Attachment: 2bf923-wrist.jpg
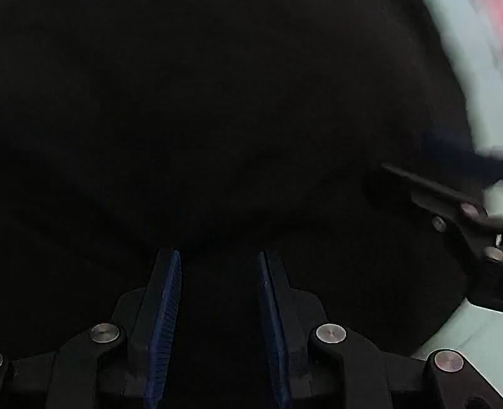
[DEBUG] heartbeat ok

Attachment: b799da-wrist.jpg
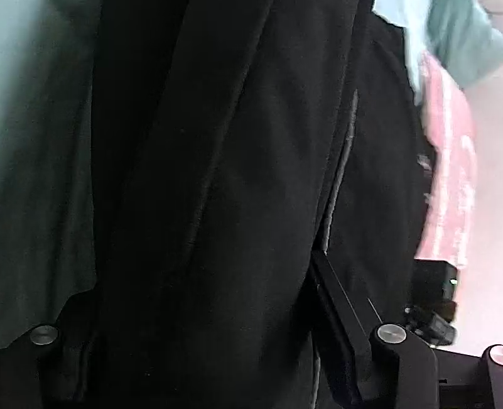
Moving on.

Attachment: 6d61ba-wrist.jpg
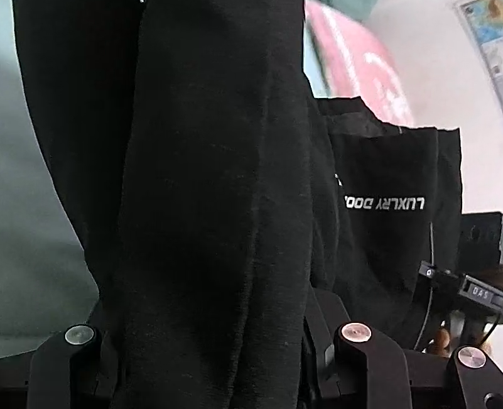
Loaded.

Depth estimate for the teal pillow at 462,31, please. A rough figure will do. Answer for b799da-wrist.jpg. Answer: 32 inches
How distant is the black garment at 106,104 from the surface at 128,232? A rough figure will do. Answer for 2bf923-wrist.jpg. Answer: 3 inches
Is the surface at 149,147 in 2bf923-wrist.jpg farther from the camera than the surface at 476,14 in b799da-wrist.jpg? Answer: no
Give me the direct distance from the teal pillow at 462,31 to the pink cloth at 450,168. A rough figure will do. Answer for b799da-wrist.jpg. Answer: 14 inches
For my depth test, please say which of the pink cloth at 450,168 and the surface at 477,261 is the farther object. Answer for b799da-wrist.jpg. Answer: the surface at 477,261
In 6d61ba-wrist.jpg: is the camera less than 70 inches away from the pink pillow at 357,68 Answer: yes
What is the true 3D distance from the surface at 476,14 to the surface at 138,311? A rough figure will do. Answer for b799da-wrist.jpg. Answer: 40 inches
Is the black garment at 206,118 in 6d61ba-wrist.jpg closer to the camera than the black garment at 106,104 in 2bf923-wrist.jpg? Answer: yes
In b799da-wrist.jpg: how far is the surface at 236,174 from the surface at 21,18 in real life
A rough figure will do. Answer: 3 inches
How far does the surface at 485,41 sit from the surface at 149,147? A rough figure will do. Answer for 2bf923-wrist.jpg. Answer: 23 inches
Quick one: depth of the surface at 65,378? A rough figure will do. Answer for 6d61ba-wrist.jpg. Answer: 3 inches
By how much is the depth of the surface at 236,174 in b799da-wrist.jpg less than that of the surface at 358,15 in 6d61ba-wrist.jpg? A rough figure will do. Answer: 37 inches
